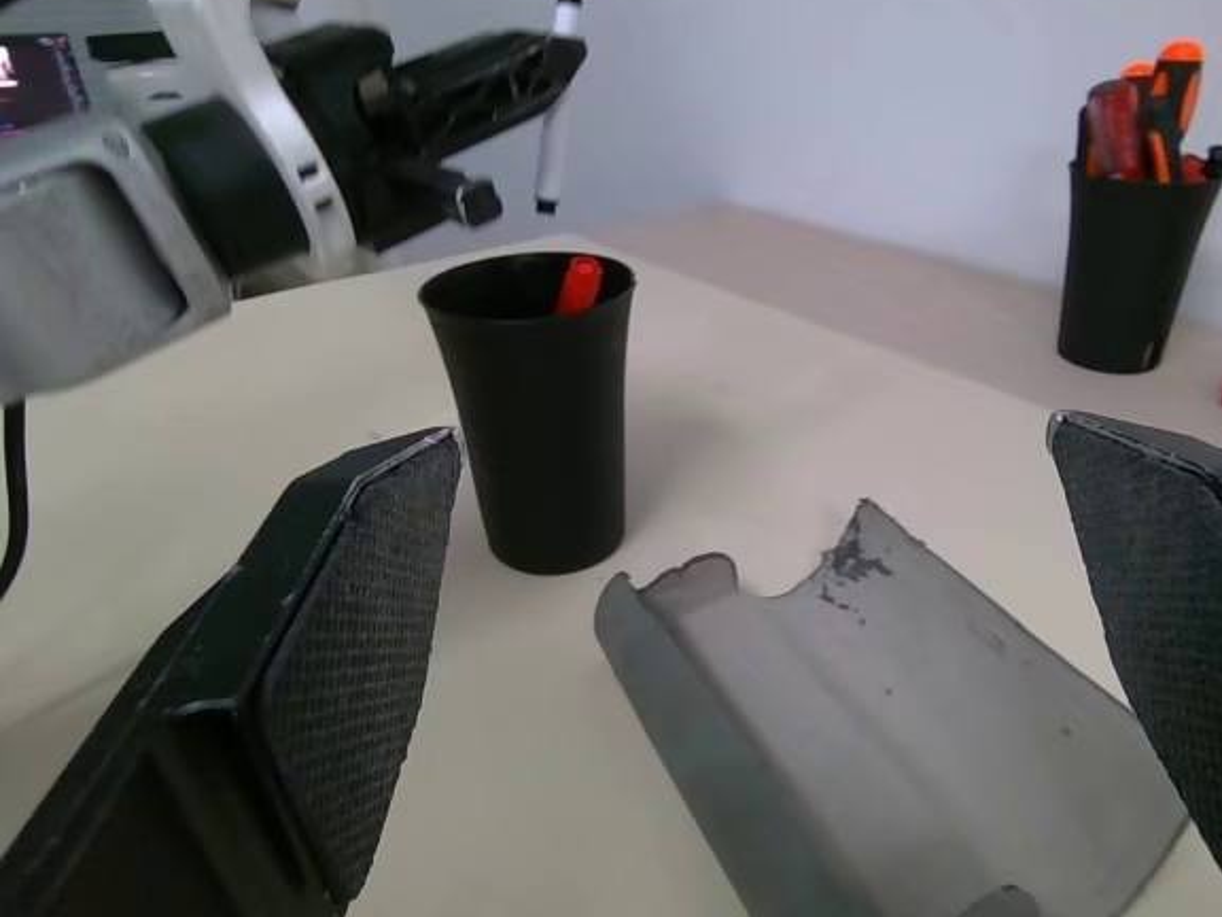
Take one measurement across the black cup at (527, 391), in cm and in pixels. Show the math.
True size ≈ 12.6 cm
Edges: (527, 253), (527, 572)
Size in pixels = 572 − 253 = 319 px
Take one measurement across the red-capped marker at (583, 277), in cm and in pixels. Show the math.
True size ≈ 1.7 cm
Edges: (575, 312), (588, 258)
Size in pixels = √((588 − 575)² + (312 − 258)²) = 56 px
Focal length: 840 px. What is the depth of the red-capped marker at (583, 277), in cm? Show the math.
Distance from the camera = focal length × true size / size in pixels = 840 × 1.7 / 56 = 25.5 cm
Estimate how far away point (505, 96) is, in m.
0.249
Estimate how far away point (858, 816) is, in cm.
22.3
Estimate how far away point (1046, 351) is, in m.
0.515
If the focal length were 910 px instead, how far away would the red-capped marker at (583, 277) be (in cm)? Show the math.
Distance from the camera = focal length × true size / size in pixels = 910 × 1.7 / 56 = 27.6 cm
